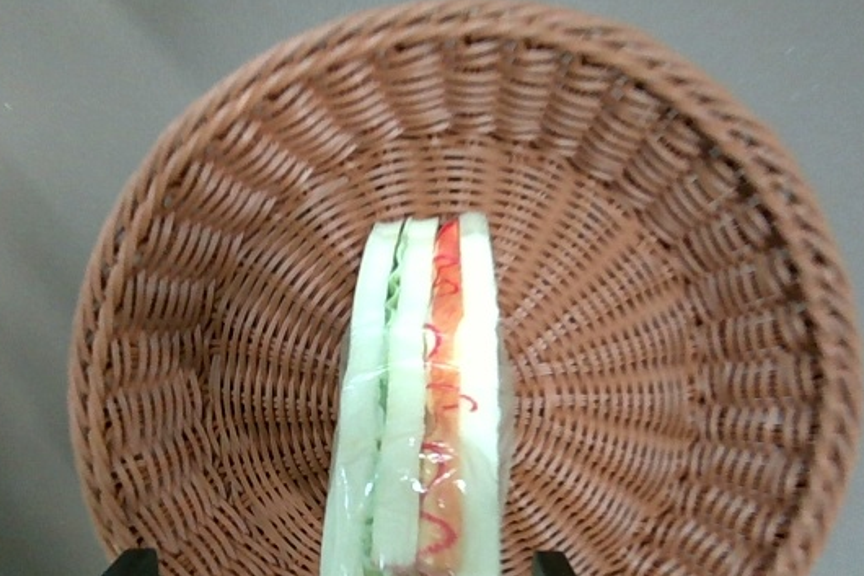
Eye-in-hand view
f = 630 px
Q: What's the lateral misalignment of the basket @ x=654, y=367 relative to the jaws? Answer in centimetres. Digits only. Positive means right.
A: 12.3
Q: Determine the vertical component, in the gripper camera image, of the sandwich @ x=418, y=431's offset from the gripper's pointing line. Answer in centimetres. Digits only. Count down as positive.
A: -2.6
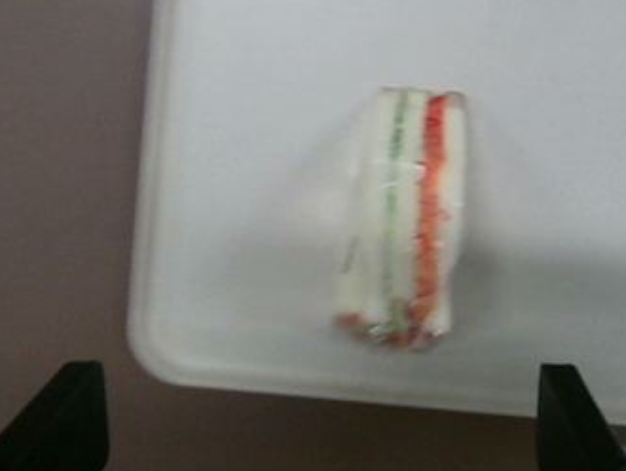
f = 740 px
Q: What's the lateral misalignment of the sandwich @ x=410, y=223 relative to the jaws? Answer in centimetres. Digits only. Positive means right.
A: 2.7
